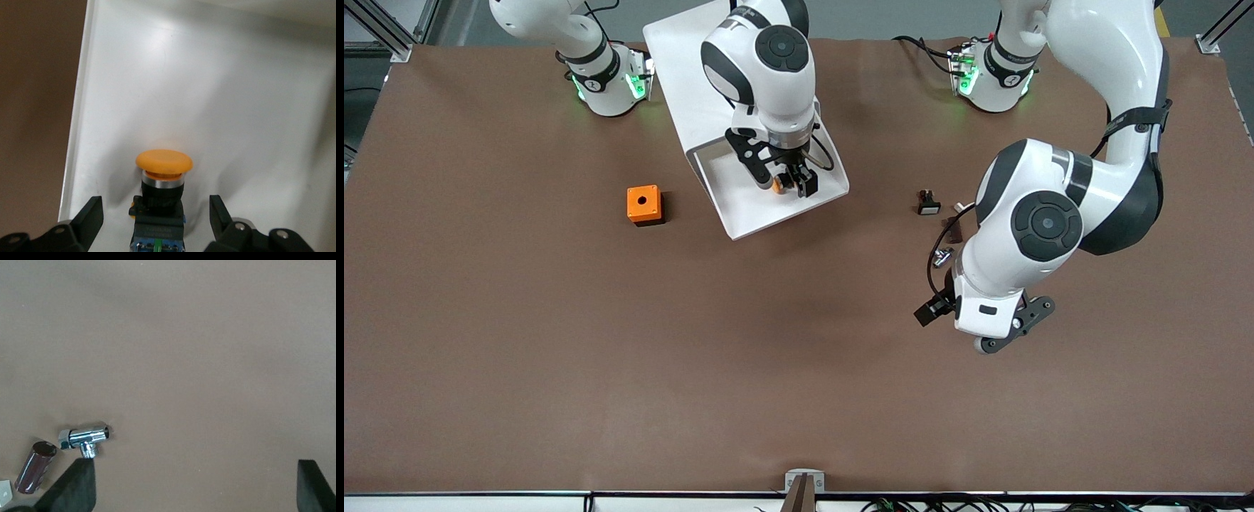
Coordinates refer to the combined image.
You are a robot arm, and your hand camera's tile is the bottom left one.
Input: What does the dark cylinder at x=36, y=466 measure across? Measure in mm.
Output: about 27 mm
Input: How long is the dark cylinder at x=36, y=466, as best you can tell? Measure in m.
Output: about 0.070 m
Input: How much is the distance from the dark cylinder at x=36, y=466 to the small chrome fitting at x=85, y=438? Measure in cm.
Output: about 7.3 cm
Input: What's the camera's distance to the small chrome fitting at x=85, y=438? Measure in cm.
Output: about 42.3 cm
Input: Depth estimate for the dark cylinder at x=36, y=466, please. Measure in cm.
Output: about 42.6 cm
